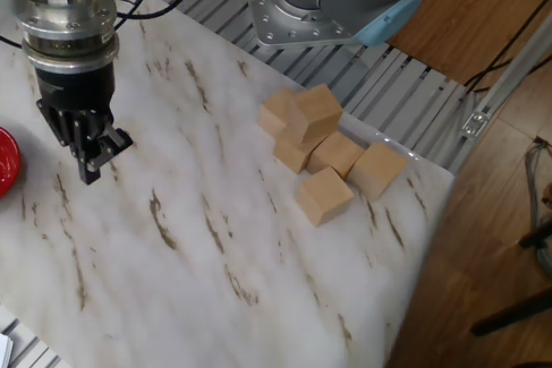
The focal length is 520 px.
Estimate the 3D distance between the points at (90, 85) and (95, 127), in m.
0.050
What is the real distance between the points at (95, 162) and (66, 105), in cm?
8.2
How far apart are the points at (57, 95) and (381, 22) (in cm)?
58.4
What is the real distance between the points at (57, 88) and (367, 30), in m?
0.585
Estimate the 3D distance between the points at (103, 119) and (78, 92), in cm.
4.5
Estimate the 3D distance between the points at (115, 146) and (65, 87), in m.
0.077
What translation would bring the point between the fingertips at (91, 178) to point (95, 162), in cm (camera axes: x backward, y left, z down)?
5.6, -1.7, -1.8
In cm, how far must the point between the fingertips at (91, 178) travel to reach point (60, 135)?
6.5
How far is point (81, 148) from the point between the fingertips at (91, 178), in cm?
6.8
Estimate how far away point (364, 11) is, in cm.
86.1
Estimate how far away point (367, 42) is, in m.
0.894
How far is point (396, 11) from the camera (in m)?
0.841
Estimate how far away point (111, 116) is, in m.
0.527
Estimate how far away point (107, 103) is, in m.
0.520
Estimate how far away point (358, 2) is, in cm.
85.3
